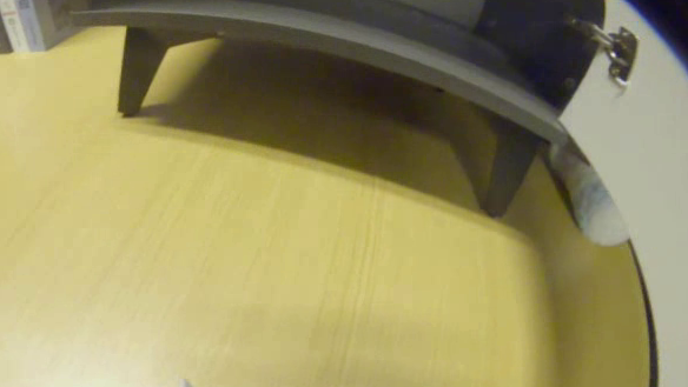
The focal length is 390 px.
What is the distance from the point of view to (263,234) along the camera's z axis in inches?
9.06

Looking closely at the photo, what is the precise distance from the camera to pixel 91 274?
175mm

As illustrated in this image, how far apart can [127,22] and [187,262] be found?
18.3 centimetres

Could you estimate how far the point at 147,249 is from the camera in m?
0.20

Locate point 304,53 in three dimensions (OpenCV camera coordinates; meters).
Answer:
(-0.030, -0.196, 0.445)

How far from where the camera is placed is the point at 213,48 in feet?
1.32

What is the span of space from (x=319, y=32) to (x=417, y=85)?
0.894ft

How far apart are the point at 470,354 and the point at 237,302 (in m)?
0.15

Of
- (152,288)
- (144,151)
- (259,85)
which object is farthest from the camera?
(259,85)

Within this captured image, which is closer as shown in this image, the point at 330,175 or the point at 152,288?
the point at 152,288

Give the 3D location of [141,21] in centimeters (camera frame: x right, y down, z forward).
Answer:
(-10.8, -13.5, 20.1)

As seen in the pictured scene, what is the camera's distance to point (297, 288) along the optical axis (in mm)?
211

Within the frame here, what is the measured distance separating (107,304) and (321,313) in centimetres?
11.9

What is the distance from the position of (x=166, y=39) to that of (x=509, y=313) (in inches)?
13.22

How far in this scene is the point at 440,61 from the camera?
23.9 centimetres

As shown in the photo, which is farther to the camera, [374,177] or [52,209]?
[374,177]

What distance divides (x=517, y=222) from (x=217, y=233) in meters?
0.26

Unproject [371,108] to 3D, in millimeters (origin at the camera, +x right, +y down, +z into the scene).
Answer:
(32, -96, 377)

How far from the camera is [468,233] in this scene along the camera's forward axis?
0.964 ft

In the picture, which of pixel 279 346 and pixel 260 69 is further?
pixel 260 69

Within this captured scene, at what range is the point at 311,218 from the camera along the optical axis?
9.88 inches

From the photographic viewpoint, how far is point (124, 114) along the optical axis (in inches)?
10.95

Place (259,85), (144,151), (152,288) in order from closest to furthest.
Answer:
(152,288)
(144,151)
(259,85)
